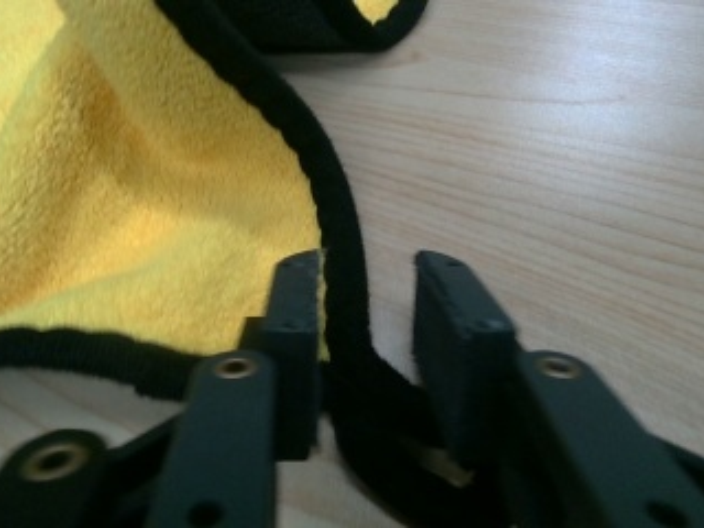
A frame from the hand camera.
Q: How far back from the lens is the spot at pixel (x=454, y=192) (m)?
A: 0.135 metres
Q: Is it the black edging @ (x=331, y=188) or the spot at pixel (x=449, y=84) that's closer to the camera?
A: The black edging @ (x=331, y=188)
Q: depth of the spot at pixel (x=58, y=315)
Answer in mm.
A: 96 millimetres
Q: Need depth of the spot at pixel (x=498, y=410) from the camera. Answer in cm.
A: 7.3 centimetres
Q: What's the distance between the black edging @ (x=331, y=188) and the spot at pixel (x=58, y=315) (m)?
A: 0.066 metres
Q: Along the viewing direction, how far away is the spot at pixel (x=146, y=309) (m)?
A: 0.097 metres
